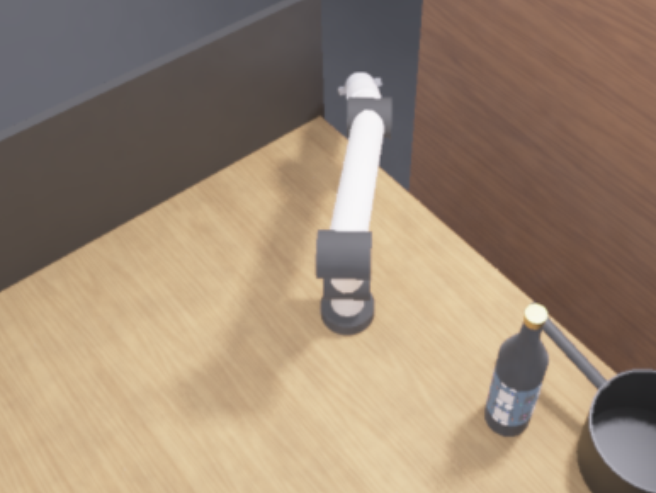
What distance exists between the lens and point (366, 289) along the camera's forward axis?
143.9 cm

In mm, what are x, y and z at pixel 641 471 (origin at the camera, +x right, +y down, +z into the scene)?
(493, 354, 1357)

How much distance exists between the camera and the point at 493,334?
4.997ft

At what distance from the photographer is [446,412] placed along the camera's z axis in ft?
4.707

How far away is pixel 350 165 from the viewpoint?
4.604ft

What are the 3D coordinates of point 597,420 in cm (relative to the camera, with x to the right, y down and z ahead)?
(44.1, 28.5, 141.2)

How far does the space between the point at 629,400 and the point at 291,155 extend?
2.690 ft

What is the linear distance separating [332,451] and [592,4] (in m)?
0.883

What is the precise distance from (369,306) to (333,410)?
0.192 m

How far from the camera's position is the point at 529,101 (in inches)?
69.22

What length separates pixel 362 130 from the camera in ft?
4.856

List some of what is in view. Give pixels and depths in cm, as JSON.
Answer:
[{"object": "pot", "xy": [644, 439], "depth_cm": 139.0}]

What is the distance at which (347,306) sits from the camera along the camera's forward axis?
58.65 inches

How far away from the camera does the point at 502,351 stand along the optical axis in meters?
1.275
